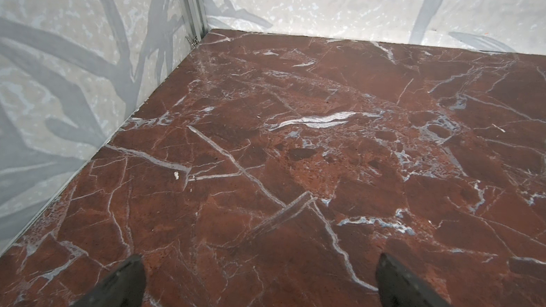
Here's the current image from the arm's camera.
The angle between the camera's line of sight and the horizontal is 51°.
